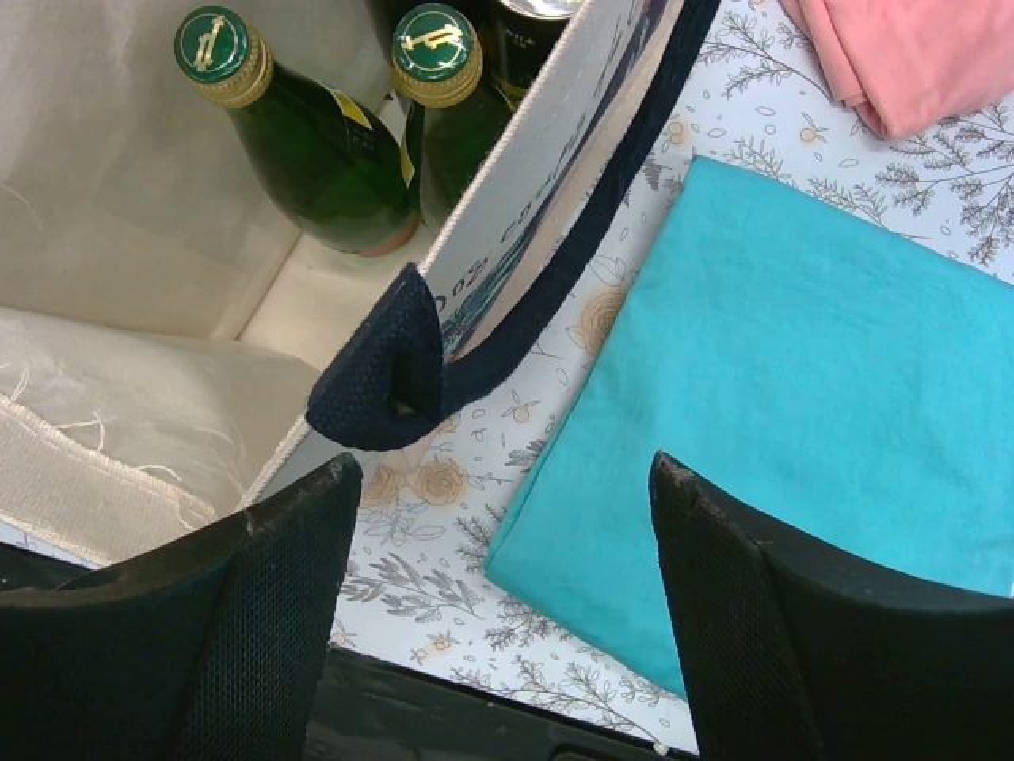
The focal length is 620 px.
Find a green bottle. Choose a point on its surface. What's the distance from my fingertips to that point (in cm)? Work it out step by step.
Where the fingertips would meet: at (501, 467), depth ≈ 14.9 cm
Green bottle: at (325, 159), depth ≈ 26.0 cm
Ahead = object depth - fingertip depth = 26.0 - 14.9 = 11.1 cm
Right of the fingertips ≈ -7.5 cm
Down from the fingertips ≈ -11.5 cm
Total distance = √(ahead² + right² + down²) = √(11.1² + (-7.5)² + (-11.5)²) = 17.7 cm
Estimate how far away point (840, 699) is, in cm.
6.3
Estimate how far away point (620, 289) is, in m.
0.374
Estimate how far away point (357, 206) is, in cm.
29.6
